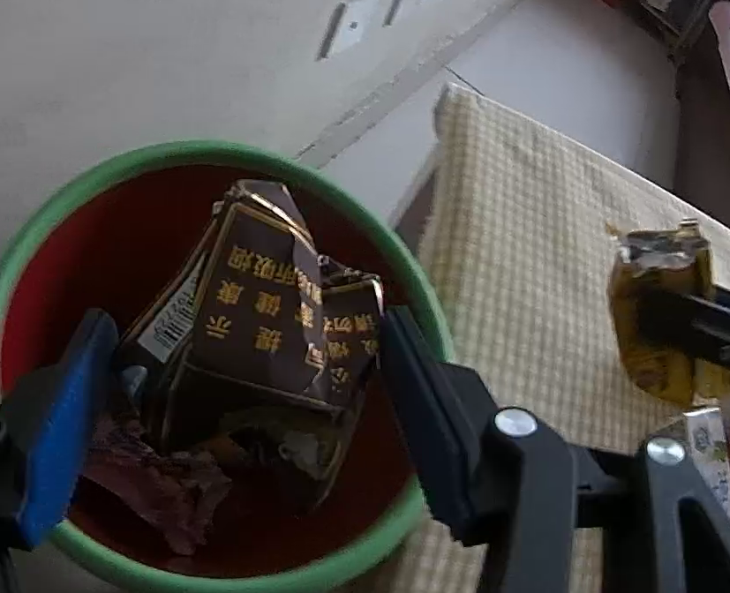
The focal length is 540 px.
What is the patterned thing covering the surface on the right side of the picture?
A checked tablecloth
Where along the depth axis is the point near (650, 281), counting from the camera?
~6.7 inches.
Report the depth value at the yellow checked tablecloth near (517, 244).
~15.5 inches.
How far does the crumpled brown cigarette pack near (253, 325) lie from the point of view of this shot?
~4.1 inches.
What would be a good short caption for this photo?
Gripper over a bin of crumpled packs
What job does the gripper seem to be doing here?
Putting trash in a bin
